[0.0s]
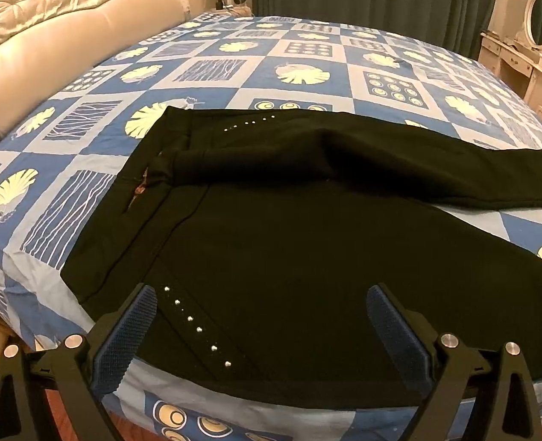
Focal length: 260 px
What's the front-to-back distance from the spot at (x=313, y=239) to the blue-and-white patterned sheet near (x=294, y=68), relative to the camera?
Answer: About 32.4 centimeters.
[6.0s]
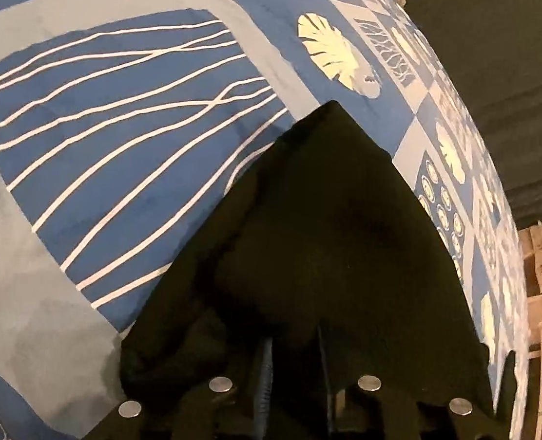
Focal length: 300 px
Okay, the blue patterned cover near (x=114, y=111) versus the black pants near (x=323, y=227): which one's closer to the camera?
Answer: The blue patterned cover.
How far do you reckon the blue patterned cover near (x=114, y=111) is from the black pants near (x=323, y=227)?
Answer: About 10.8 centimeters.
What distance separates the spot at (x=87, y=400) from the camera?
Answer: About 6.9 centimeters.
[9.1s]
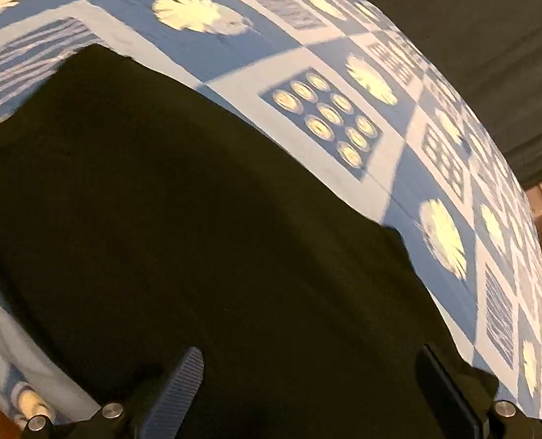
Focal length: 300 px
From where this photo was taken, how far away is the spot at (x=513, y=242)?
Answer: About 64.2 centimeters.
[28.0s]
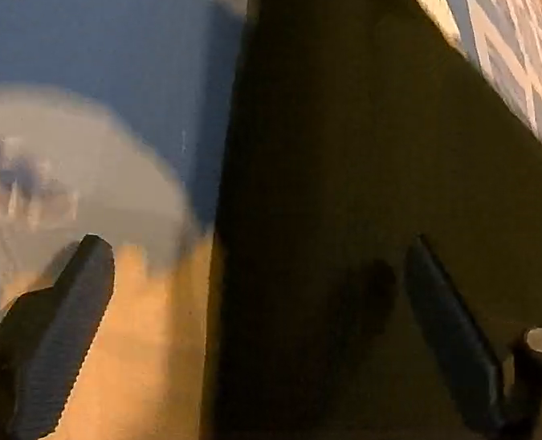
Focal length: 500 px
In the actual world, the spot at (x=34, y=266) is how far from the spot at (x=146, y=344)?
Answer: About 3.6 centimeters.
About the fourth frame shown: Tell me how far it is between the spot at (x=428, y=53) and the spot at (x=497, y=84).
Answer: About 31.0 centimeters.
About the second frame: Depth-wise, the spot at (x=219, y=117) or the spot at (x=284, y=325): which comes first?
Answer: The spot at (x=284, y=325).
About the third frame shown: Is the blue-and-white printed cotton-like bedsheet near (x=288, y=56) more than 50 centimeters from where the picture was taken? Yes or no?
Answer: No.
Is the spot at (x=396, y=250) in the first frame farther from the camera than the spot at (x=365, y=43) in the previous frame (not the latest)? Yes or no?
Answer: No.
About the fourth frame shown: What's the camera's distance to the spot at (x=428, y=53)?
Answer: About 18.6 centimeters.
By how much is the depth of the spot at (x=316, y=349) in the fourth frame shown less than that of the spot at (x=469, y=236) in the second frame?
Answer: 27.3 centimeters.
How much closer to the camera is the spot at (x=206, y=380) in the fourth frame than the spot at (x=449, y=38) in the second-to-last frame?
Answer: 187.7 centimeters.
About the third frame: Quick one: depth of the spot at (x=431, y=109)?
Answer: About 66.0 centimeters.
